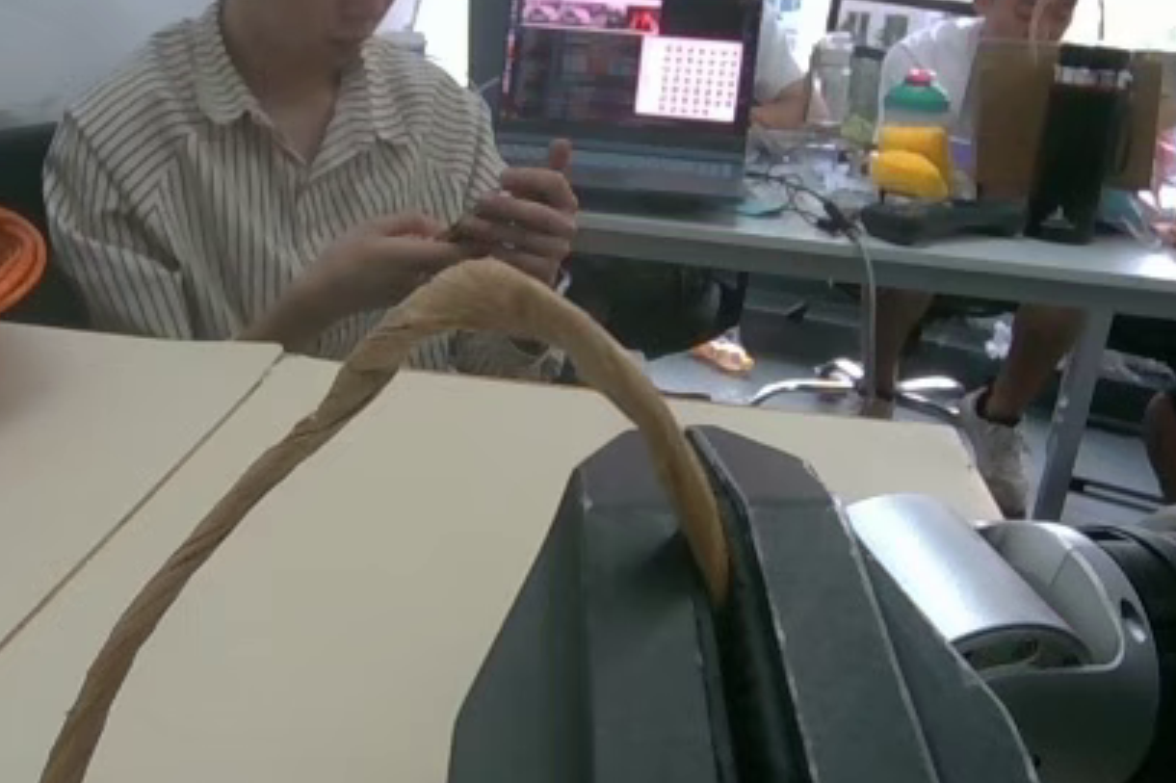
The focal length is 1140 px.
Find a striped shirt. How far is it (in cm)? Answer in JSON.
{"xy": [186, 215], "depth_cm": 94.3}
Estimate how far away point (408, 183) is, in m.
1.019
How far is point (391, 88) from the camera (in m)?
1.015
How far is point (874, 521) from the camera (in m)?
0.249
